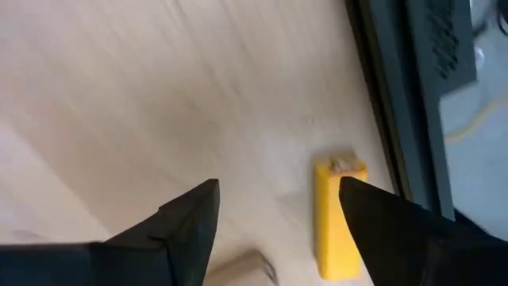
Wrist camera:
fingertips—the tan block seen at (248, 266) distance?
Answer: The gap from the gripper tips to the tan block seen at (248, 266) is around 7.6cm.
